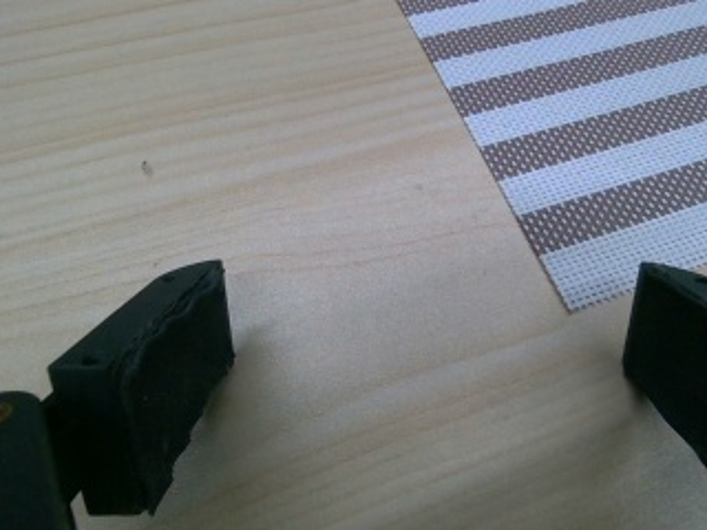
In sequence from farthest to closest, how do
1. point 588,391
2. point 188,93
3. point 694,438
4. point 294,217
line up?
point 188,93, point 294,217, point 588,391, point 694,438

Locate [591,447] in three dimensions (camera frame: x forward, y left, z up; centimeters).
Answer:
(8.9, -4.6, -3.5)

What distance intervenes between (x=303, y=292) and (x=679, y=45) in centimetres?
13.7

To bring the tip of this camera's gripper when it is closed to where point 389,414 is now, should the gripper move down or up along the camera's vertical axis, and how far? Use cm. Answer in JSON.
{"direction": "down", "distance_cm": 2.2}

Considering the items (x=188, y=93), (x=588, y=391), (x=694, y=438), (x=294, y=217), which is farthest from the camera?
(x=188, y=93)

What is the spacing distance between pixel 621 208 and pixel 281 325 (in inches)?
3.39

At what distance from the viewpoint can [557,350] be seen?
0.322 feet

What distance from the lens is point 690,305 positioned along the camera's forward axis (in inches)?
2.68

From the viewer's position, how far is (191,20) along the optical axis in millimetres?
156

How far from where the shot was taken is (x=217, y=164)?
0.419 feet

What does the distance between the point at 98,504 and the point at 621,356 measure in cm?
9.5

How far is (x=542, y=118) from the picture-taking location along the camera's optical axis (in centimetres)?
12.8

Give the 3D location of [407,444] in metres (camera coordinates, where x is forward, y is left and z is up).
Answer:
(0.092, -0.011, -0.035)

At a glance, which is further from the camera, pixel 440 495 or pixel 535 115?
pixel 535 115

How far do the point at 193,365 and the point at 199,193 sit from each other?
6.0 cm

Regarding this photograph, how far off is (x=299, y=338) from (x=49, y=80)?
0.112 metres

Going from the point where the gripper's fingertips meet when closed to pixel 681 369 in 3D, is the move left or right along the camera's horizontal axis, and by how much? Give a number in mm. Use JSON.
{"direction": "right", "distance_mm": 33}

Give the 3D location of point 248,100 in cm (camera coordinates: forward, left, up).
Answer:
(13.8, 2.9, 4.6)

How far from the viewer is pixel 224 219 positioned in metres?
0.119

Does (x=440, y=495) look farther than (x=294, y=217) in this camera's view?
No

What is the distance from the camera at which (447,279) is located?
108 mm

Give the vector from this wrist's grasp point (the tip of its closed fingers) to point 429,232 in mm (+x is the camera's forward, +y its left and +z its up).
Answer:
(1, 0, 15)

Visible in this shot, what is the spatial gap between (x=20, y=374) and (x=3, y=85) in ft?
0.301

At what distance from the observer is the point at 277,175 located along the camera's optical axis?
0.125 meters

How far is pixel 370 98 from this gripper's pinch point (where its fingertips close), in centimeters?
6.1

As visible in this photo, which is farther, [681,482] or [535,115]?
[535,115]

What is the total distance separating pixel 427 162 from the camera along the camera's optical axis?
0.406 ft
